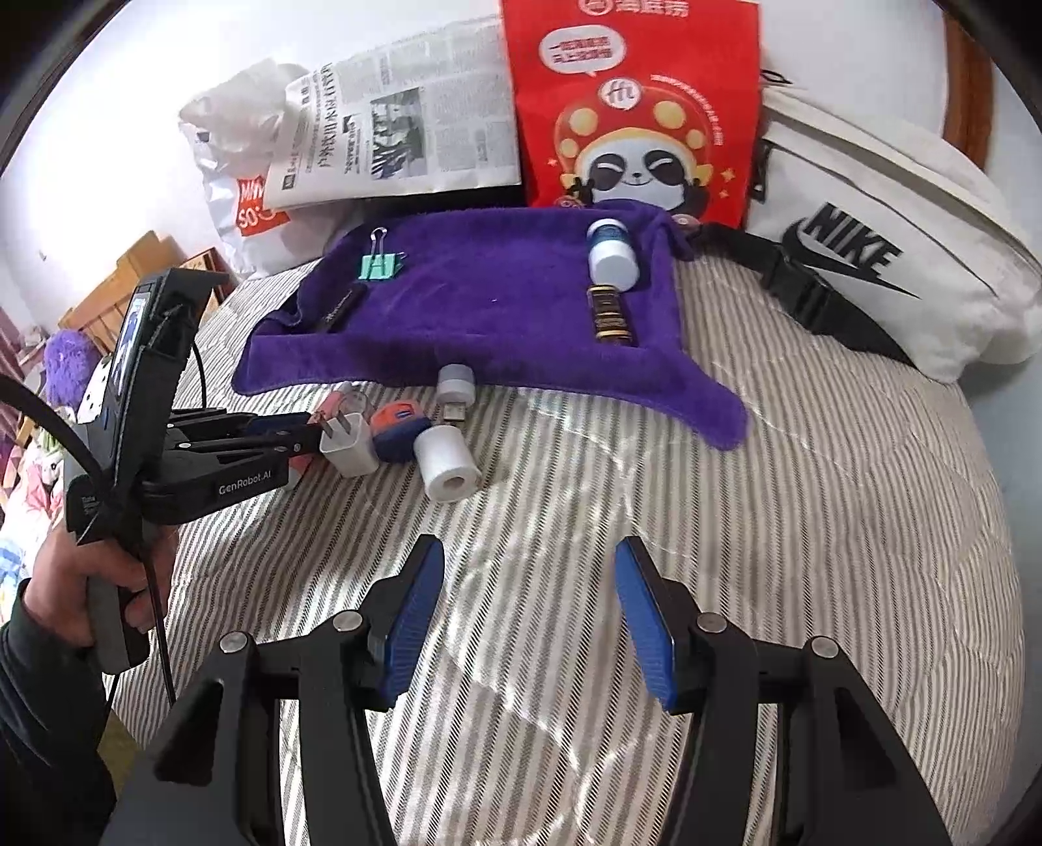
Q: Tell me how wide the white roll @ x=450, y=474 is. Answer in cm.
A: 2.7 cm or so.
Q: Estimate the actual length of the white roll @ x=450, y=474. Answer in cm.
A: Around 4.0 cm, longest side.
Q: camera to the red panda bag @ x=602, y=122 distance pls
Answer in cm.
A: Around 27.6 cm.
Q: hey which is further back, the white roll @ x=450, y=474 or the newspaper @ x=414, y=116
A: It's the newspaper.
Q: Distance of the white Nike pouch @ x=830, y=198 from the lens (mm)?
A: About 220 mm from the camera.
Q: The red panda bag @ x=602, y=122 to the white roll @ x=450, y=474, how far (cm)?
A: 33.6 cm or so.
